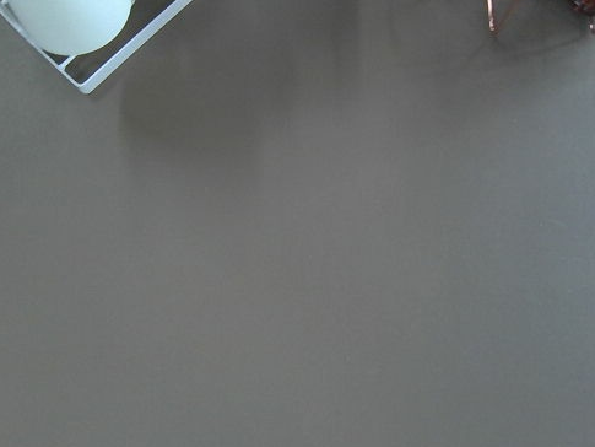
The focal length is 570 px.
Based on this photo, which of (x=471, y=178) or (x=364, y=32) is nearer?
(x=471, y=178)

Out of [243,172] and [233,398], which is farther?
[243,172]

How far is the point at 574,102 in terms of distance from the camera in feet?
1.554

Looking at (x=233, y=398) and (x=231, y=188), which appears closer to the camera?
(x=233, y=398)

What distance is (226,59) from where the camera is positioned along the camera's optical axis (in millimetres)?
486

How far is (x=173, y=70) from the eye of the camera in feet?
1.586

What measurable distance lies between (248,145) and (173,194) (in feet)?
0.236

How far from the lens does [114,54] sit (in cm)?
48.4

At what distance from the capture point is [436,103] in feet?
1.559

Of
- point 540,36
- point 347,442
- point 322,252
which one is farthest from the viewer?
point 540,36

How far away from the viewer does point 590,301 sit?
43.6cm

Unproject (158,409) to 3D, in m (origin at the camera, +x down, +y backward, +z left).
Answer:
(0.137, -0.424, 0.102)

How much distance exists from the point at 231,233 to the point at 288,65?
0.152m

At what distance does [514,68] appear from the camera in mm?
481

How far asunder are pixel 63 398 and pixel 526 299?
1.175ft

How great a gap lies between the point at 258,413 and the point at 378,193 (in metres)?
0.193

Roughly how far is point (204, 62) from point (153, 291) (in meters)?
0.195

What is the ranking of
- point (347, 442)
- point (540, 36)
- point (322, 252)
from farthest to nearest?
point (540, 36)
point (322, 252)
point (347, 442)

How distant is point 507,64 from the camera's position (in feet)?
1.581

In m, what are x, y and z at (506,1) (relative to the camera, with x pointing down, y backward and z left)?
(-0.195, -0.495, -0.183)

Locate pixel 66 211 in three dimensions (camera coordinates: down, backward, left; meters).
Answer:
(-0.009, -0.458, 0.181)

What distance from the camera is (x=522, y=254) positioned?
44.5cm

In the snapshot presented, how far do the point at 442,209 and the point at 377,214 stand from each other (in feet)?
0.173
